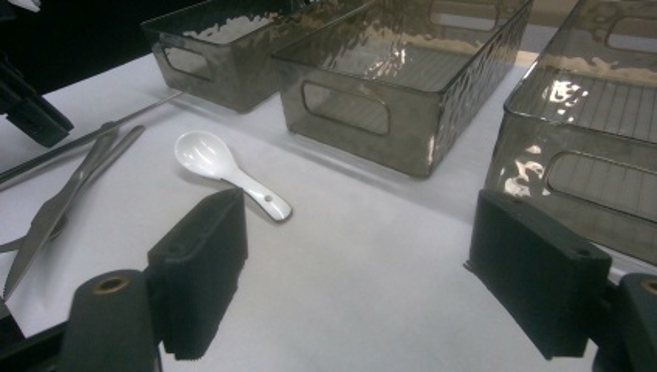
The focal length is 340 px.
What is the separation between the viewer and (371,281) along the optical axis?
20.9 centimetres

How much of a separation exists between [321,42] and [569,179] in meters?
0.248

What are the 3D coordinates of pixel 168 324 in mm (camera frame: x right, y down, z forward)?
(-31, 27, 65)

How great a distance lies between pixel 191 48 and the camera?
1.147 feet

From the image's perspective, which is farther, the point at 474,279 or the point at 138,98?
the point at 138,98

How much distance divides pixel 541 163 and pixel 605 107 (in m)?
0.200

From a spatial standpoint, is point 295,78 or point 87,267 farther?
point 295,78

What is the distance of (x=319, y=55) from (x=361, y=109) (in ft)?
0.370

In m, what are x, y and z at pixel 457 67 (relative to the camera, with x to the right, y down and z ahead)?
(0.158, -0.145, 0.409)

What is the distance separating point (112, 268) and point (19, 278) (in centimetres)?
5.7

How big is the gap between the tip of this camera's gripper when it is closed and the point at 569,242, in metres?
0.060

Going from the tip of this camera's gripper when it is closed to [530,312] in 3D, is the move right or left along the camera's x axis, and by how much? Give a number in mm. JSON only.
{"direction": "right", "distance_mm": 37}

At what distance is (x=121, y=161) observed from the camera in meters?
0.322

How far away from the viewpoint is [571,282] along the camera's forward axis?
0.217 feet

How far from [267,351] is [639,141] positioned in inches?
8.66

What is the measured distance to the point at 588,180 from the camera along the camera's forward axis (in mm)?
246

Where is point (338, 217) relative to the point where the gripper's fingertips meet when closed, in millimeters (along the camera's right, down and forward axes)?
(-1, 17, 137)

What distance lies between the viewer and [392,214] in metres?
0.247

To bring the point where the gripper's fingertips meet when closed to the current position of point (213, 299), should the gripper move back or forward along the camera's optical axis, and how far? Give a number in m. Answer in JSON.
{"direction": "back", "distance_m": 0.039}

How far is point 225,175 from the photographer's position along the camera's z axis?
0.947ft

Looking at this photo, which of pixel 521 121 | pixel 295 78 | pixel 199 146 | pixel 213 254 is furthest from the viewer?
pixel 199 146

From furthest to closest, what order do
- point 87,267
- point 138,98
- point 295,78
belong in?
1. point 138,98
2. point 295,78
3. point 87,267

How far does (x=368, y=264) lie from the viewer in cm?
21.8

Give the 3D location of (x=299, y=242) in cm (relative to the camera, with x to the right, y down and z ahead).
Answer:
(-2.0, 3.9, 23.5)

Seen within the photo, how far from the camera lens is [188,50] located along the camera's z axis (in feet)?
1.165

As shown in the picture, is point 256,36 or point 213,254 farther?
point 256,36
